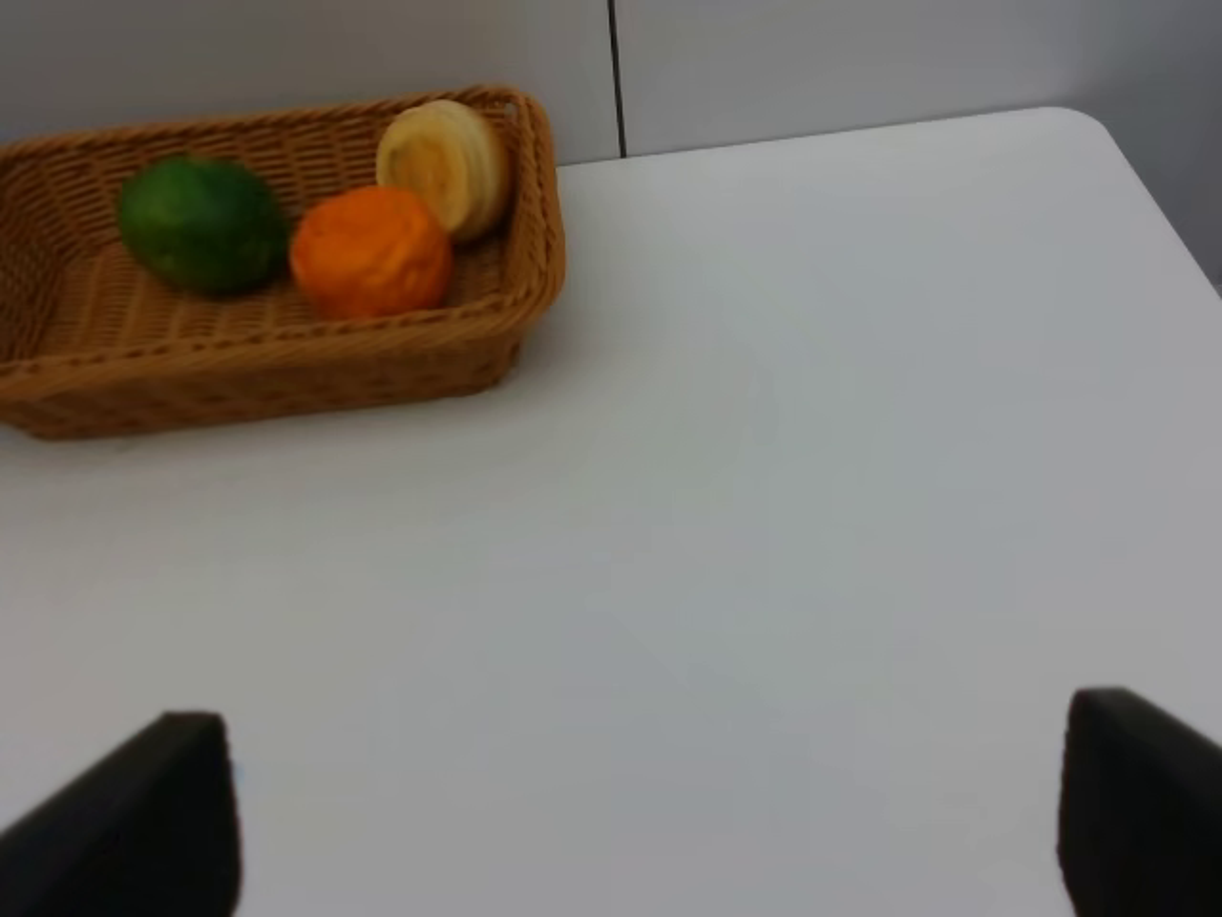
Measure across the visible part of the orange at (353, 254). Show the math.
True size ≈ 7.5 cm
Edges: (293, 265), (447, 239)
Apparent size = √((447 − 293)² + (265 − 239)²) = 156 px
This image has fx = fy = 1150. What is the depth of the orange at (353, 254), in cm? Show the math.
Depth = focal length × true size ÷ apparent size = 1150 × 7.5 ÷ 156 = 55.3 cm
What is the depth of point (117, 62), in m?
0.604
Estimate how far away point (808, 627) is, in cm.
44.1
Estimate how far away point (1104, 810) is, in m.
0.109
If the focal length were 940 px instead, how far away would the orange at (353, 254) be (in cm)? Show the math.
Depth = focal length × true size ÷ apparent size = 940 × 7.5 ÷ 156 = 45.2 cm
